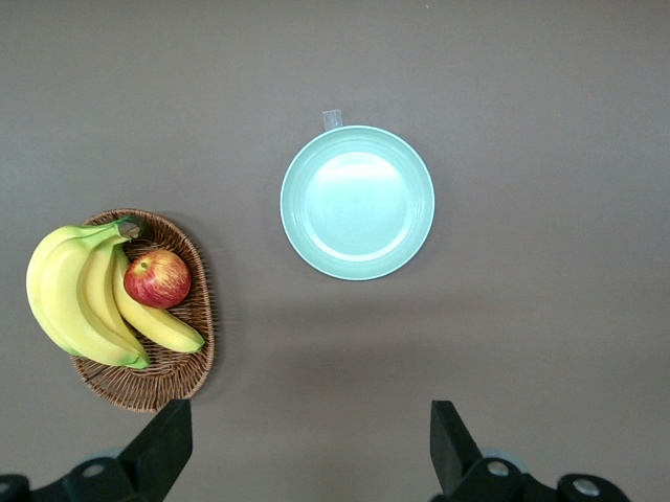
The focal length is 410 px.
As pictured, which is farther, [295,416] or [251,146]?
[295,416]

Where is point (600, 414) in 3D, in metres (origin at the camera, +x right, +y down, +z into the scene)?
(0.366, 0.222, 0.561)

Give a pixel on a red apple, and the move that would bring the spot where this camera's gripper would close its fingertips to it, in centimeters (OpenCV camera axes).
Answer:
(157, 277), offset (-21.2, -3.5, 33.2)

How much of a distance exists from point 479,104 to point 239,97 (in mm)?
316

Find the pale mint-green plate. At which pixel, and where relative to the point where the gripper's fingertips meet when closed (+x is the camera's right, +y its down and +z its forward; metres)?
(357, 202), offset (0.036, -0.133, 0.376)

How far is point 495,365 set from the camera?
1.837 feet

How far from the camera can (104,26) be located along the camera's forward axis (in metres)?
0.535

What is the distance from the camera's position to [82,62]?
0.541m

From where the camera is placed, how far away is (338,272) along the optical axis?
0.537m

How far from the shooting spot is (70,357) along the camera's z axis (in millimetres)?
586

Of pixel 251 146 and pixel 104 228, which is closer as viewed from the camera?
pixel 104 228

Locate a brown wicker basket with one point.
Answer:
(193, 372)

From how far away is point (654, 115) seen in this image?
51.6cm

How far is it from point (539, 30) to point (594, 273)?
0.324 metres

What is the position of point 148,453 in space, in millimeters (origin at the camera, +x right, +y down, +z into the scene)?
(-55, 57, 115)

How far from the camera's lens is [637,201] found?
0.528 metres

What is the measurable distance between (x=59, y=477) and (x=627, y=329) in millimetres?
850

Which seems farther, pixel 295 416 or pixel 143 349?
pixel 295 416

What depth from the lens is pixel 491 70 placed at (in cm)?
51.9

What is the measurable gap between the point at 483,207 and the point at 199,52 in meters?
0.428
